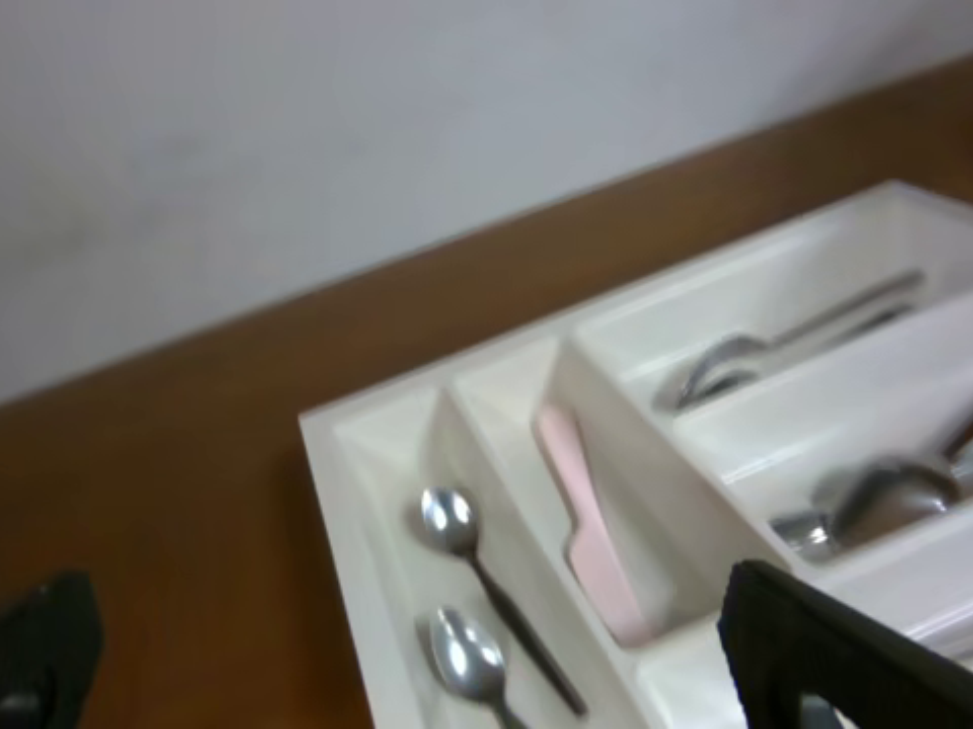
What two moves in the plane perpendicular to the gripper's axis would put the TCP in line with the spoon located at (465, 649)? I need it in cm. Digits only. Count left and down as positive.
(-2.2, 17.1)
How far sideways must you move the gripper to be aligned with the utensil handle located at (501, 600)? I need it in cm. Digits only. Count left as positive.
-4.3
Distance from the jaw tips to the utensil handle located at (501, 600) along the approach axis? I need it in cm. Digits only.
17.2
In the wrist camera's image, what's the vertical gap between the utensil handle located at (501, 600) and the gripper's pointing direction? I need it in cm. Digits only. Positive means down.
17.7
